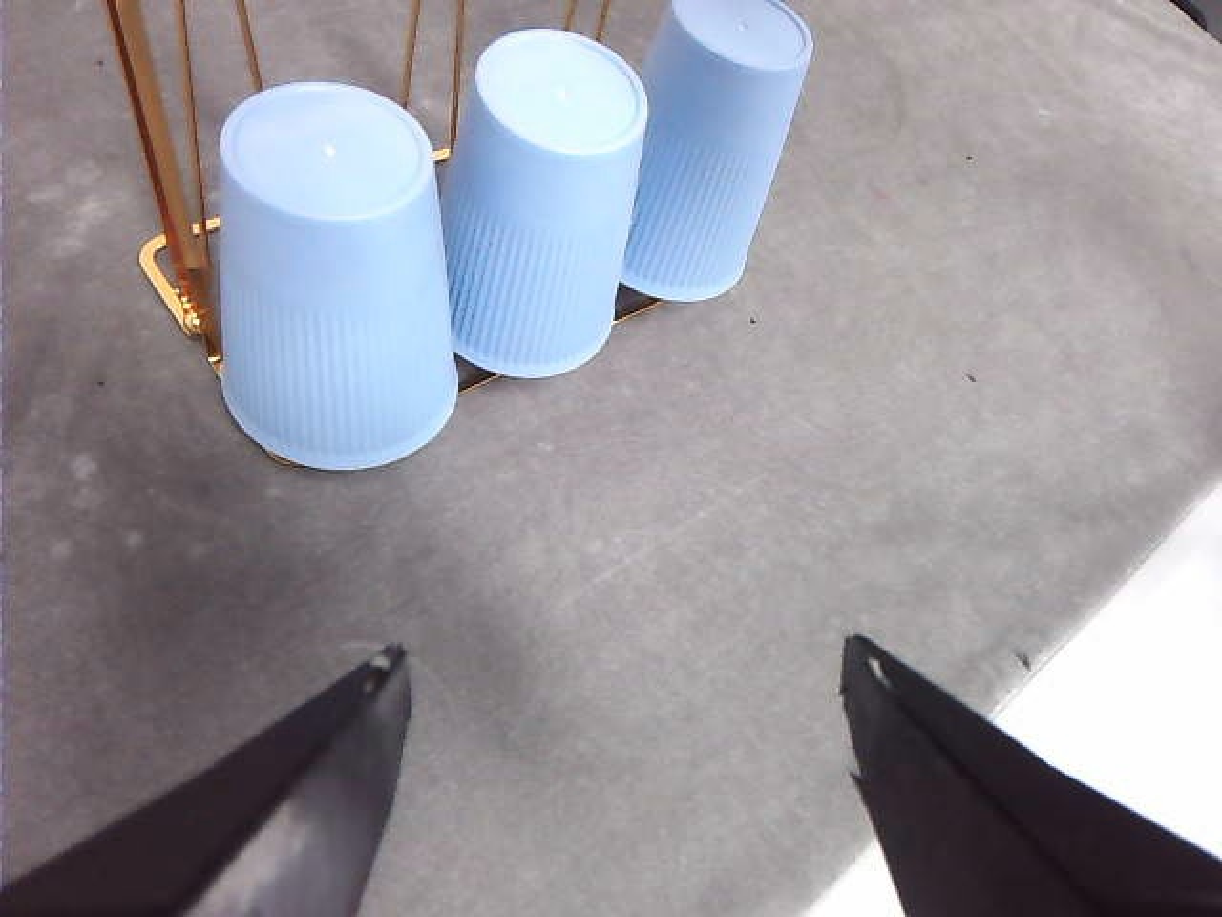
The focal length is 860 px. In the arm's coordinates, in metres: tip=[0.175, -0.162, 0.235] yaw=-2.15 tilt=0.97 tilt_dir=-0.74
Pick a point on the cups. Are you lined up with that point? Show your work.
Cups: pixel (539, 190)
Spot straight below the gripper: (484, 888)
Gap right in the image ≈ -0.013 m (as if seen from straight overhead; perspective puts the point's pixel right of the landing spot)
Gap up in the image ≈ 0.182 m
Image right, in the arm's axes = (cos(yaw), sin(yaw)) = (cos(-2.15), sin(-2.15)) = (-0.547, -0.837)
Image up, in the arm's axes = (-sin(yaw), cos(yaw)) = (0.837, -0.547)
Move = gap right · image right + gap up · image up = -0.013 · (-0.547, -0.837) + 0.182 · (0.837, -0.547) = (0.159, -0.089) m
New position = tip + move = (0.175, -0.162) + (0.159, -0.089) = (0.334, -0.251) m
Length of the move = √(0.159² + (-0.089)²) = 0.182 m
Lined up (within 0.02 m)? 0.182 ≥ 0.02, so no
